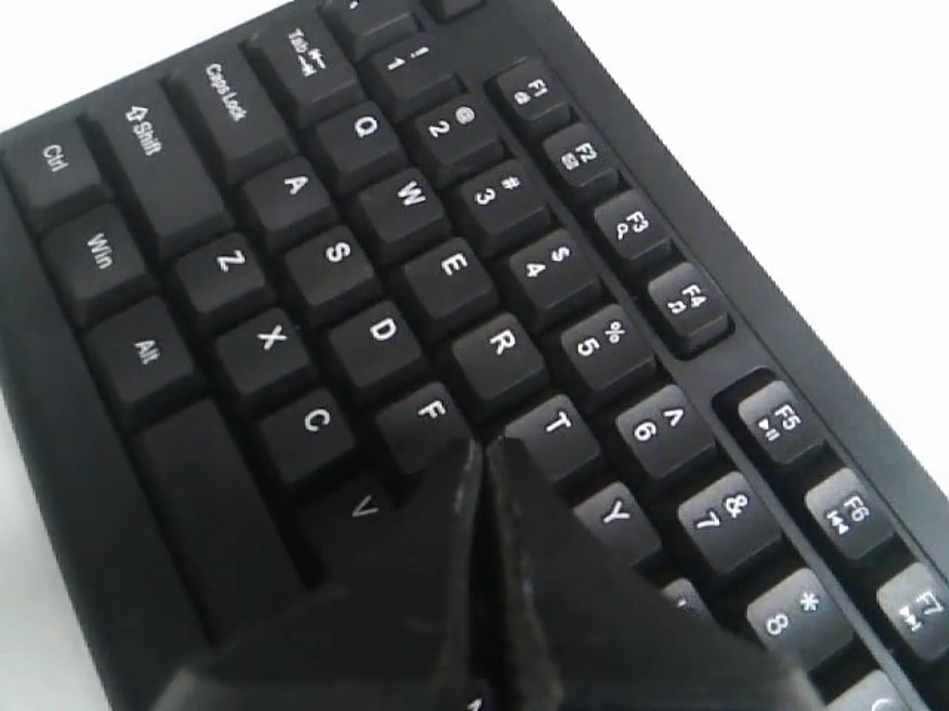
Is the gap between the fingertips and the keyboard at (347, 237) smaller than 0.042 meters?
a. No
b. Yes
a. No
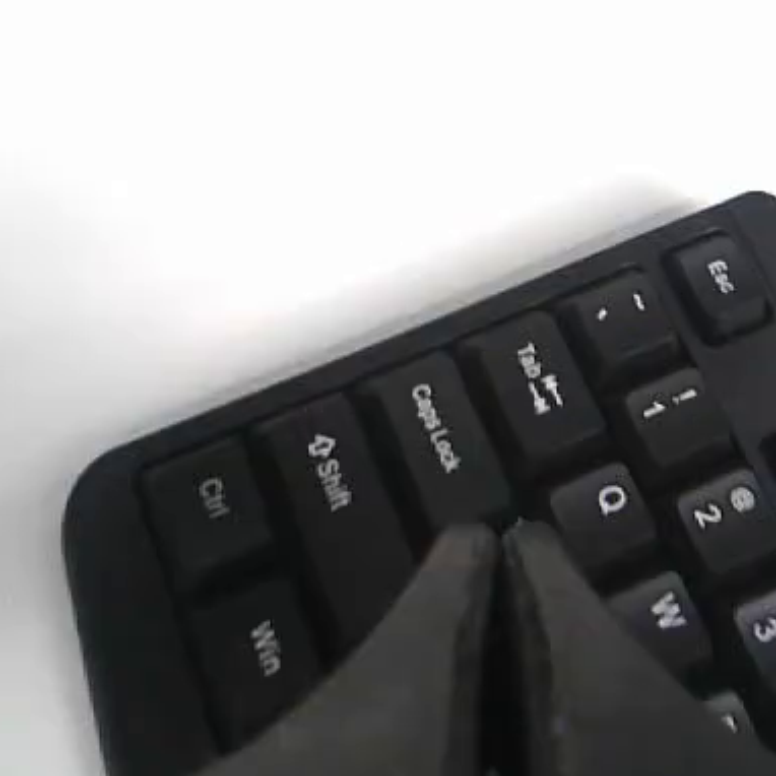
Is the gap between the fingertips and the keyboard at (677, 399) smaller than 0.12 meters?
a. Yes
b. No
a. Yes
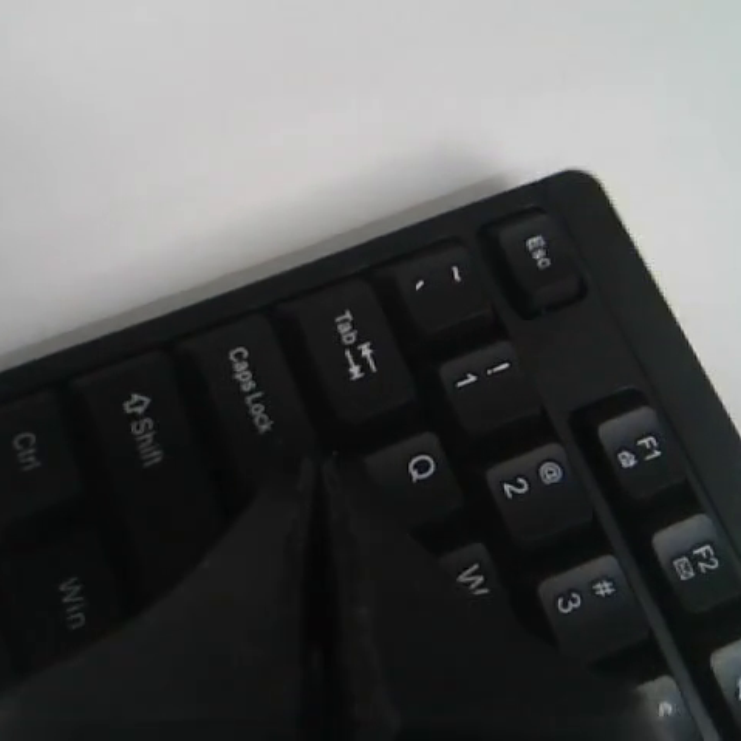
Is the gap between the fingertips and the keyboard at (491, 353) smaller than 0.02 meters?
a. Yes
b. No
b. No
